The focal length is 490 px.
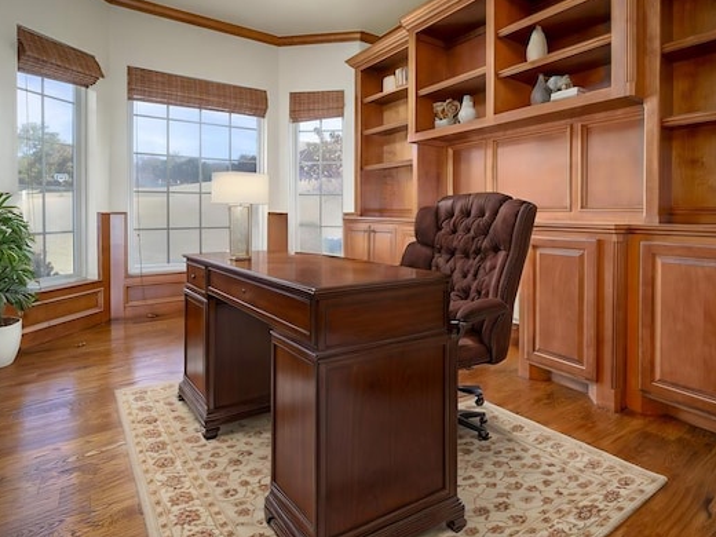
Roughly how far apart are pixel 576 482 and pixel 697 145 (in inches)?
72.3

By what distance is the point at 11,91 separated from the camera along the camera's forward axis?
3.65m

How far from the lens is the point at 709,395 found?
208cm

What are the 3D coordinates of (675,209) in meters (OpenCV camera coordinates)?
(1.68, -0.31, 2.50)

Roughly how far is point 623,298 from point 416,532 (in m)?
1.62

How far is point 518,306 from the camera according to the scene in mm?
3198

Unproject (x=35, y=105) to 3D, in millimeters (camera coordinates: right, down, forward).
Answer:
(-2537, -1288, 4004)

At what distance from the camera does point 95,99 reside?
4448mm

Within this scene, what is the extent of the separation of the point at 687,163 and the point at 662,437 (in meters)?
1.40

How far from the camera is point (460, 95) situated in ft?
12.9

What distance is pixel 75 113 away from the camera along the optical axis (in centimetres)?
440

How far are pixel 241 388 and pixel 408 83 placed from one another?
2878 mm

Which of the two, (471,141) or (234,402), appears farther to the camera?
(471,141)

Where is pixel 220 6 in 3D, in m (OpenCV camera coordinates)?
(-1.28, -2.46, 4.65)

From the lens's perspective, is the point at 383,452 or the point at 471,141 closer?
the point at 383,452

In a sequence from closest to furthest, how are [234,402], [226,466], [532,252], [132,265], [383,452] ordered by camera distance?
[383,452] → [226,466] → [234,402] → [532,252] → [132,265]

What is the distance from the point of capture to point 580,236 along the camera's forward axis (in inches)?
99.5

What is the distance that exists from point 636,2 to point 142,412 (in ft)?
10.6

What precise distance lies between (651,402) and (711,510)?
829 millimetres

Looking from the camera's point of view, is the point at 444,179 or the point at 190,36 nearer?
the point at 444,179

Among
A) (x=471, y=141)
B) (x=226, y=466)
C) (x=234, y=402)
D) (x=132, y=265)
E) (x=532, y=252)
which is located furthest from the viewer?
(x=132, y=265)

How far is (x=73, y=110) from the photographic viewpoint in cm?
439

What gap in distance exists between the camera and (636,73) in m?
2.37
